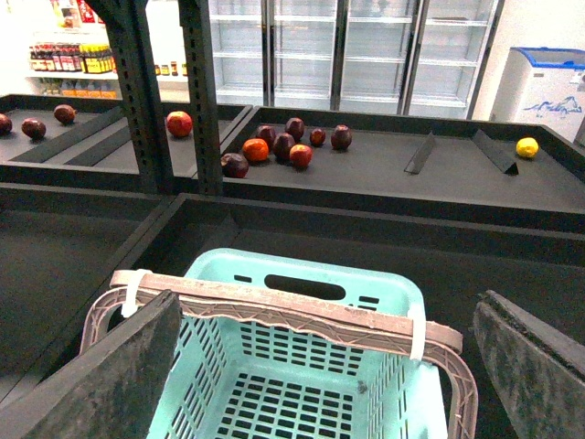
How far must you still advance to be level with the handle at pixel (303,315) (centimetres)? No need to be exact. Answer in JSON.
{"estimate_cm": 11}
